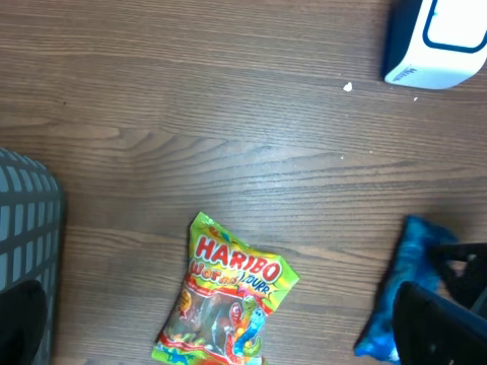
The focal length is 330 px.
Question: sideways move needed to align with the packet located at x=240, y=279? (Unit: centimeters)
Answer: right: 2.9 cm

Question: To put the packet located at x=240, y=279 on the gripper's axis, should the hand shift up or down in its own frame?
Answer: down

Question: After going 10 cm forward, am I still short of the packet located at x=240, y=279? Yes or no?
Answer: yes

